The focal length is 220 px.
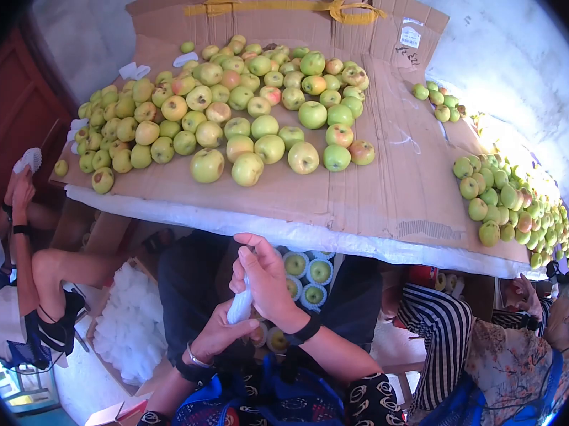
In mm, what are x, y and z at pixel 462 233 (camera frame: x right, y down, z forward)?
(460, 48, 421)

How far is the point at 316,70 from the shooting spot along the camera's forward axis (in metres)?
0.499

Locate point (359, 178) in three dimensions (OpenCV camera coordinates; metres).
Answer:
(0.167, -0.077, 0.465)

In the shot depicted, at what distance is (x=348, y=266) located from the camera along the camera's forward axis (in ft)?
1.784

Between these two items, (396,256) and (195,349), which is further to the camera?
(396,256)

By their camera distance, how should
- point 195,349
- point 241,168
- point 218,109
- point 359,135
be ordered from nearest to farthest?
1. point 195,349
2. point 241,168
3. point 218,109
4. point 359,135

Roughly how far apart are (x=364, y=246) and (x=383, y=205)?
4.10 inches

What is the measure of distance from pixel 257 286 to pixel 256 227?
166mm

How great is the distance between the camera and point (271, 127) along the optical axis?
452 millimetres

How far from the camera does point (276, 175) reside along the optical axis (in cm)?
45.8

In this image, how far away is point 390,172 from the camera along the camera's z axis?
0.480 meters

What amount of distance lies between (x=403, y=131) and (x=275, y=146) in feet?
1.302

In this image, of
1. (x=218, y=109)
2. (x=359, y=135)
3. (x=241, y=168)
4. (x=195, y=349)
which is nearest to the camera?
(x=195, y=349)

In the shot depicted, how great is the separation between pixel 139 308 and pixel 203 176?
40.9 cm

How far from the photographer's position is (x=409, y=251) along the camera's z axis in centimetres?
41.2

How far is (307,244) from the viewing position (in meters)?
0.418

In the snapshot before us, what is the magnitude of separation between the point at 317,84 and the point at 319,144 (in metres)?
0.172

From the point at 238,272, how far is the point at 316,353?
17.6 cm

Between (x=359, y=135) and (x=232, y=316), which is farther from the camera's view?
(x=359, y=135)

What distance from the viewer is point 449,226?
42.6cm

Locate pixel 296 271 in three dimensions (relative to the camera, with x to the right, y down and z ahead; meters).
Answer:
(0.035, 0.174, 0.637)

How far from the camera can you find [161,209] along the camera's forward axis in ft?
1.373

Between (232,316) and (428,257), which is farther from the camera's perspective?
(428,257)
